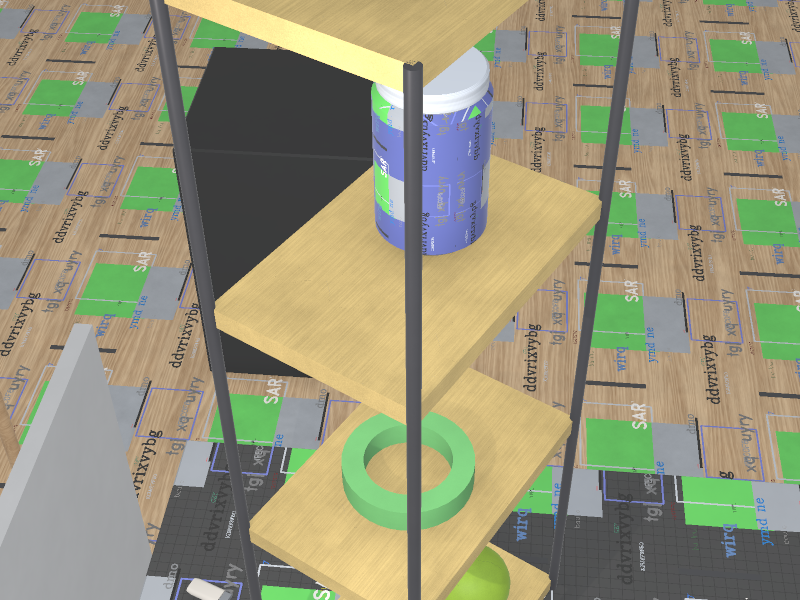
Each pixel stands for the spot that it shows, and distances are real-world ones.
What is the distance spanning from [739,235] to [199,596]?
2.11 meters

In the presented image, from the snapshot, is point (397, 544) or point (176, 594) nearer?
point (397, 544)

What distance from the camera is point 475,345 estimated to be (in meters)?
0.80

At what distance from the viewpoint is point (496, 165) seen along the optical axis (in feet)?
3.07

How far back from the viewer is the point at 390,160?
0.81m

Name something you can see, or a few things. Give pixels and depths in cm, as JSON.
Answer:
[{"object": "jar", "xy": [444, 157], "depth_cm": 79.3}]

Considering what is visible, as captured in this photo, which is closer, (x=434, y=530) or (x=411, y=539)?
(x=411, y=539)

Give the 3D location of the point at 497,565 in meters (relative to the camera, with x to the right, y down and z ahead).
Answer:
(0.096, 0.263, 1.181)

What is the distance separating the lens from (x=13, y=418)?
101.59 inches

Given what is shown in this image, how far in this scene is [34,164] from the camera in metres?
3.25

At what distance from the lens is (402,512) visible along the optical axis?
0.97 meters

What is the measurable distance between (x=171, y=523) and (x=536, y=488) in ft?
1.35

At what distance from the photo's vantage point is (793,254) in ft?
9.68

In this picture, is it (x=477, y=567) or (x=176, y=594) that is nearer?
(x=477, y=567)

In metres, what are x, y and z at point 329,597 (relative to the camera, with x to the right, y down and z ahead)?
(-0.074, 0.312, 1.253)

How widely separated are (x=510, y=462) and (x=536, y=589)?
25.7cm

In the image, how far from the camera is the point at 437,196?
2.672 ft

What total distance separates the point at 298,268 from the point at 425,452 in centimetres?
27.0
